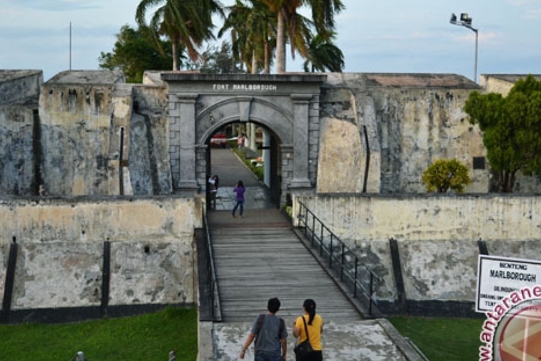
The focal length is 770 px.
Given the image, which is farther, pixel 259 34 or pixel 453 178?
pixel 259 34

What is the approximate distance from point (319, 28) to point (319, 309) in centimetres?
1332

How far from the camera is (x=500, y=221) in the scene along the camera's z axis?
20.9 m

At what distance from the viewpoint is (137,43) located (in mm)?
45874

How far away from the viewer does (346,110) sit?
82.8ft

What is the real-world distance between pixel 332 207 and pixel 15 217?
26.5ft

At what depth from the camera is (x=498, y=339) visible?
32.9 ft

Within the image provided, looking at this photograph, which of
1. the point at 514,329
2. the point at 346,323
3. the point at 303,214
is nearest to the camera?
the point at 514,329

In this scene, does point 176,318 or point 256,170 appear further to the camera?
point 256,170

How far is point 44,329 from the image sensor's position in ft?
56.7

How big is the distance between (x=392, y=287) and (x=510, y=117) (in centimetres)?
749

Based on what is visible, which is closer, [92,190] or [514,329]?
[514,329]

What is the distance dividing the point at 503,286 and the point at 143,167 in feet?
48.0

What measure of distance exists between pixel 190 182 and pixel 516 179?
11.3 metres

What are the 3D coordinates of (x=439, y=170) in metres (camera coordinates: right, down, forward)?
(5.47, -0.32, 24.87)

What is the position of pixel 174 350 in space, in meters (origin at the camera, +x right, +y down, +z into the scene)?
(-1.89, 3.32, 14.99)

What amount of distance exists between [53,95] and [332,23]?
9572 mm

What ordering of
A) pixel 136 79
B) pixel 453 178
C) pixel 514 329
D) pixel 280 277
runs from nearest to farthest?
pixel 514 329
pixel 280 277
pixel 453 178
pixel 136 79

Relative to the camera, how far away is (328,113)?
25.1 metres

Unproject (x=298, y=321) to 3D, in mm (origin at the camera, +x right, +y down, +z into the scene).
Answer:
(365, 1828, 9987)

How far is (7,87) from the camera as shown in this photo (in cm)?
2576

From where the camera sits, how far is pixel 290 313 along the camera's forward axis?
1474 cm

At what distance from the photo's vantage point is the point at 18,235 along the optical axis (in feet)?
62.0
